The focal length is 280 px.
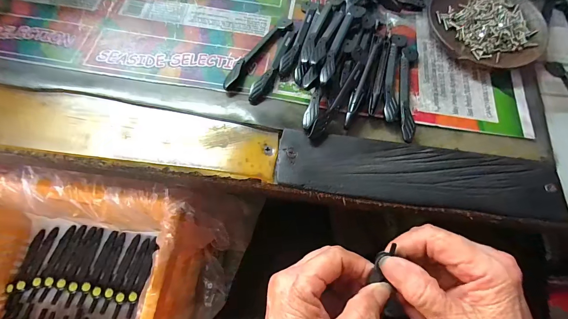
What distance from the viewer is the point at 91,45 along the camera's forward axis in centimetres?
27.3

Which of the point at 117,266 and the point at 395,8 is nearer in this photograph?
the point at 395,8

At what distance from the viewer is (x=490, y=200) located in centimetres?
22.1

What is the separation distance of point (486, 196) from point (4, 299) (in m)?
0.72

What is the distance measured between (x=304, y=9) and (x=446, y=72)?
0.16m

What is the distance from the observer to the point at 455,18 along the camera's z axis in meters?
0.30

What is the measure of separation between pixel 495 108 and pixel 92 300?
63.7cm

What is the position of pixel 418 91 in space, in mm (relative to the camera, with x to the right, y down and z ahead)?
(128, -65, 269)

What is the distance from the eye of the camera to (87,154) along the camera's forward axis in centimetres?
22.9

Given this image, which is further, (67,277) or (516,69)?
(67,277)

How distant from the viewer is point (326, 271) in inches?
7.44

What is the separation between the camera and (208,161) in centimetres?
22.2

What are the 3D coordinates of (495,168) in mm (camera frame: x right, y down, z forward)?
(173, 8, 231)

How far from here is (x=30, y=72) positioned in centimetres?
25.1

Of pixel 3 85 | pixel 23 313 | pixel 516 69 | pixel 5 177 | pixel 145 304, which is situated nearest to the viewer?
pixel 3 85

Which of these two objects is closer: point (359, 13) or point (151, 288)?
point (359, 13)

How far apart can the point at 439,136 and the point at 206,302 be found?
1.591 feet

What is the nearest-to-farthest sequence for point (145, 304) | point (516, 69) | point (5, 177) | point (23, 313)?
point (516, 69) → point (145, 304) → point (5, 177) → point (23, 313)

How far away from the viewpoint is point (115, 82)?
25.3cm

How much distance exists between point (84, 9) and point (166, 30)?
0.09 metres

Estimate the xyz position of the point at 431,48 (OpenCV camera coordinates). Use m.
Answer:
(0.152, -0.115, 0.291)

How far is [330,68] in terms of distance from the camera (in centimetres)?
24.1

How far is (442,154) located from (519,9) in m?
0.21
